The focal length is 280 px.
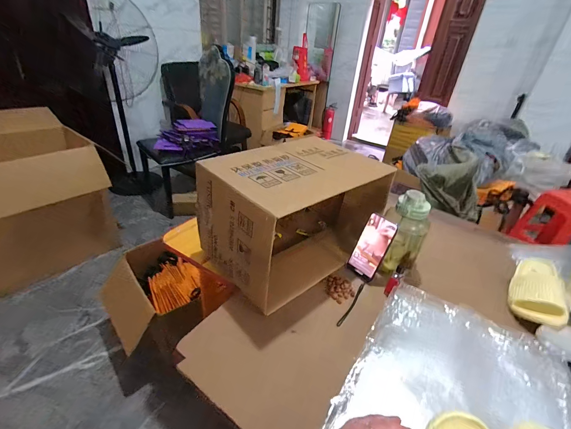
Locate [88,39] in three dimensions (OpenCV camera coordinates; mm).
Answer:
(-1230, -1091, 1754)

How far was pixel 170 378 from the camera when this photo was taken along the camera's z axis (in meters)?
1.126

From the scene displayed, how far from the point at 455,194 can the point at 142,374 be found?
1.597 m

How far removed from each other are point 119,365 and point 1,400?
1.381 ft

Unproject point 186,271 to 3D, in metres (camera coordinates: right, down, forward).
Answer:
(-0.445, 0.258, 1.264)

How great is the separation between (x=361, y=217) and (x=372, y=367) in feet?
1.386

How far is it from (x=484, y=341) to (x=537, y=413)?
0.124 metres

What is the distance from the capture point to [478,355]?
0.521 m

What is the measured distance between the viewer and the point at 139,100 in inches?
89.78

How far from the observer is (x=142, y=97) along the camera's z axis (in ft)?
7.506

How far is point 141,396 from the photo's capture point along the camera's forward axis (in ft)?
3.532

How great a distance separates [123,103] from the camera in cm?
219.8

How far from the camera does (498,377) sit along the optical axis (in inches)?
19.21

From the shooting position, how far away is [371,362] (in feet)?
1.631

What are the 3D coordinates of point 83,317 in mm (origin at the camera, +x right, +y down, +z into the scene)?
(-909, 463, 1260)

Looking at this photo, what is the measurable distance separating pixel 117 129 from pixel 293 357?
8.012ft

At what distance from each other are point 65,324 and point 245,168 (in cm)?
120.8

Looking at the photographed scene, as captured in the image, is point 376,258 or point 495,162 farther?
point 495,162

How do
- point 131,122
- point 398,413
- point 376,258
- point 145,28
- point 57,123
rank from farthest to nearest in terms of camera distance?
1. point 131,122
2. point 145,28
3. point 57,123
4. point 376,258
5. point 398,413

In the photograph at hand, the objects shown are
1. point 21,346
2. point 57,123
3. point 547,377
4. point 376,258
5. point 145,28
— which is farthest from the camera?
point 145,28

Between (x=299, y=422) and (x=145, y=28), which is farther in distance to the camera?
(x=145, y=28)

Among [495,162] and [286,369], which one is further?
[495,162]

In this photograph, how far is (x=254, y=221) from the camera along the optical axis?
515mm
